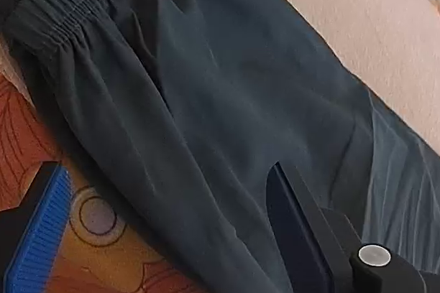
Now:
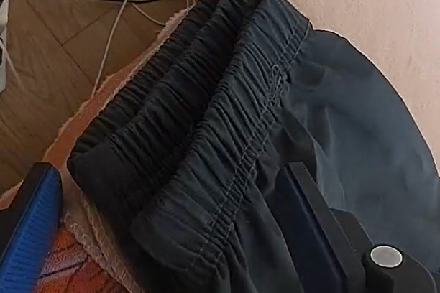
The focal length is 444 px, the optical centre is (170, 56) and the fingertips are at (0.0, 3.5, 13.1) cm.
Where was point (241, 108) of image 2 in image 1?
out of view
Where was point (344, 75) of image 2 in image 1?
out of view
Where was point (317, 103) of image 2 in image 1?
out of view
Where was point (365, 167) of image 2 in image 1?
[244, 42]
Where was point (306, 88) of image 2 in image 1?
out of view
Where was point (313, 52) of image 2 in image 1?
out of view
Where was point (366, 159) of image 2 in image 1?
[244, 35]
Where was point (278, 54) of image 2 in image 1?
out of view
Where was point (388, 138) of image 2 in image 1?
[263, 16]
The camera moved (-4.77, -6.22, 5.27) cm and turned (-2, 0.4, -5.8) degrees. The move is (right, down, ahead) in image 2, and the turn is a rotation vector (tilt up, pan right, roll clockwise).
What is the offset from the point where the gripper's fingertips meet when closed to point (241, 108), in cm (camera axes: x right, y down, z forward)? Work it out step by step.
In image 1: out of view, so can't triangulate
Estimated depth ≈ 12.0 cm
Right of the camera = (x - centre x) · depth / focal length = (241 - 170) · 12.0 / 444 = 1.9 cm
Down from the camera = (y - centre y) · depth / focal length = (108 - 56) · 12.0 / 444 = 1.4 cm
Offset = (right, down, depth) - fingertips = (1.9, 1.4, 12.0) - (0.0, 3.5, 13.1) = (1.9, -2.1, -1.1) cm
Would the fingertips close on that exact spot? no
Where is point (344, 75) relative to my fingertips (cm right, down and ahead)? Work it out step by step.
In image 1: out of view, so can't triangulate
Estimated depth ≈ 15.6 cm
Right of the camera ≈ 6.5 cm
Down from the camera ≈ 0.7 cm
Offset = (right, down, depth) - fingertips = (6.5, 0.7, 15.6) - (0.0, 3.5, 13.1) = (6.5, -2.8, 2.5) cm
Would the fingertips close on that exact spot? no
